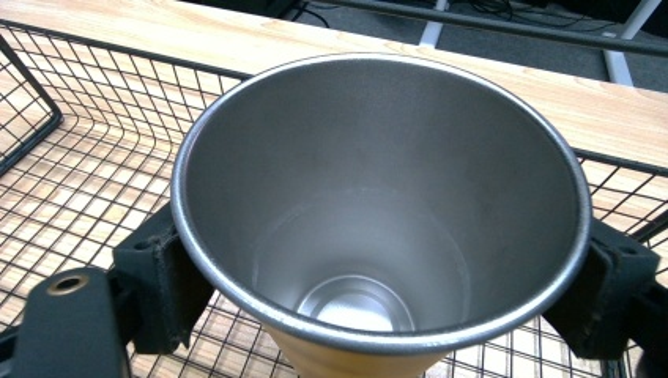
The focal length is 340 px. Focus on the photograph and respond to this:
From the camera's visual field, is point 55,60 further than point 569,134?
Yes

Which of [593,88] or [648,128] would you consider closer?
[648,128]

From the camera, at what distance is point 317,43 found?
0.312m

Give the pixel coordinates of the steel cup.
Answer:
[378,213]

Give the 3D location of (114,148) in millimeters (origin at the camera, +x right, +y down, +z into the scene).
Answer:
(-149, -27, 231)

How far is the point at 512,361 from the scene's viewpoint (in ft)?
0.520

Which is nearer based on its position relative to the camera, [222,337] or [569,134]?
[222,337]

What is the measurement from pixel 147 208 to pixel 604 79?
5.419 ft

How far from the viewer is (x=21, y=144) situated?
8.95 inches

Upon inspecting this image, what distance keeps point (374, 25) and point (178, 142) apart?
1.492 metres

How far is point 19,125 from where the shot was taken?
24.6 cm

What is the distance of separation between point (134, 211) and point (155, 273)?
6.48 inches

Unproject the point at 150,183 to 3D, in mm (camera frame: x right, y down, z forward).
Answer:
(-116, -3, 216)

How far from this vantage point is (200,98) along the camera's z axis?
265 mm

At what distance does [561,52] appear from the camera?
140.5 cm

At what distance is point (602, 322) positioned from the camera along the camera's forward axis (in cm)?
6.5

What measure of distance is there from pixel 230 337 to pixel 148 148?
0.471 ft

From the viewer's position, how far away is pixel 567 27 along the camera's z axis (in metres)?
1.511
